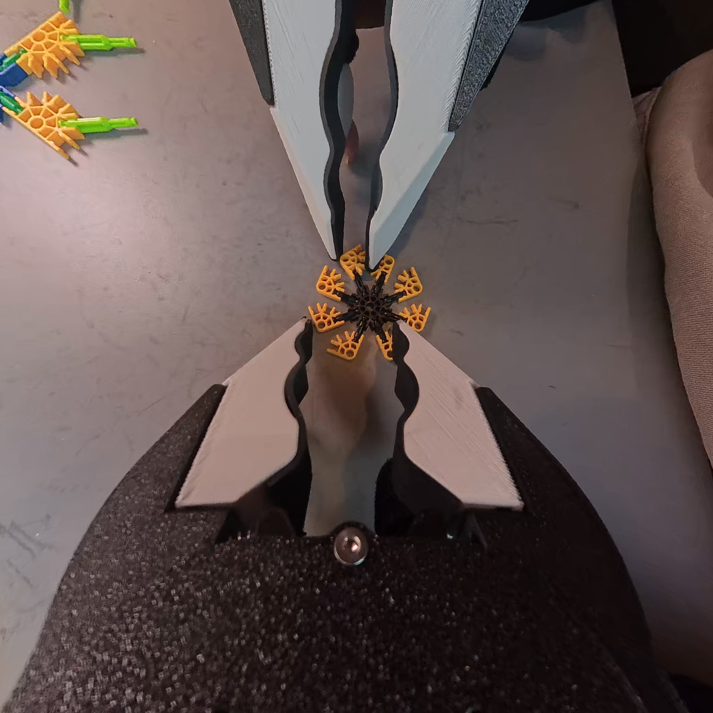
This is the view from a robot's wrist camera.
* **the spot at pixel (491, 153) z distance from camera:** 18 centimeters
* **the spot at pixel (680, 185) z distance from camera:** 16 centimeters
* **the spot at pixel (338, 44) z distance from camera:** 10 centimeters
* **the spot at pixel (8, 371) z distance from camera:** 14 centimeters
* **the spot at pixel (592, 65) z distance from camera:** 19 centimeters
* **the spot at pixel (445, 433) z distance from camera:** 8 centimeters
